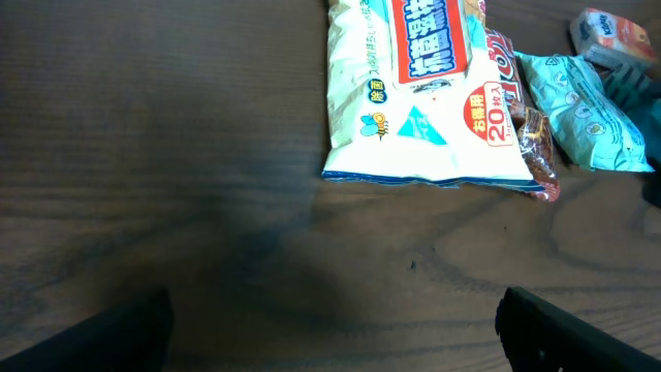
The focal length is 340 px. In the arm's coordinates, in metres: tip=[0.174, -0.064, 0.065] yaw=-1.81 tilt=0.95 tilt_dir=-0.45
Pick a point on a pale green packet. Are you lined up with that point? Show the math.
Pale green packet: pixel (597, 135)
Where the gripper would land if lowered vertically: (286, 324)
Offset right in the image ≈ 0.216 m
Offset up in the image ≈ 0.131 m
Image right, in the arm's axes = (cos(yaw), sin(yaw)) = (cos(-1.81), sin(-1.81)) = (-0.237, -0.972)
Image up, in the arm's axes = (-sin(yaw), cos(yaw)) = (0.972, -0.237)
Move = offset right · image right + offset up · image up = 0.216 · (-0.237, -0.972) + 0.131 · (0.972, -0.237) = (0.076, -0.241) m
New position = tip + move = (0.174, -0.064) + (0.076, -0.241) = (0.250, -0.305) m
Distance to move = √(0.076² + (-0.241)²) = 0.253 m
Lined up (within 0.02 m)? 0.253 ≥ 0.02, so no
